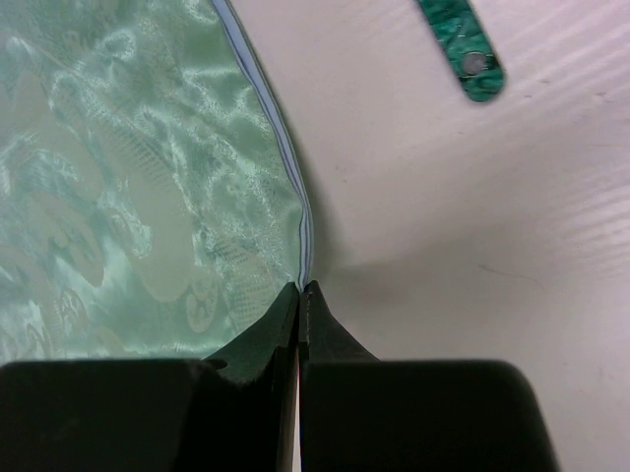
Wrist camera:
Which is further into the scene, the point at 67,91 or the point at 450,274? The point at 67,91.
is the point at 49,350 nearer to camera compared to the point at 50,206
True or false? False.
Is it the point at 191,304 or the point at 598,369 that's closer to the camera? The point at 598,369.
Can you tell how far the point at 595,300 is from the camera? 13 cm.
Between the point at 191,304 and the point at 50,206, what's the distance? 11 cm.
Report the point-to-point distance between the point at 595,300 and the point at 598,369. 3 cm.
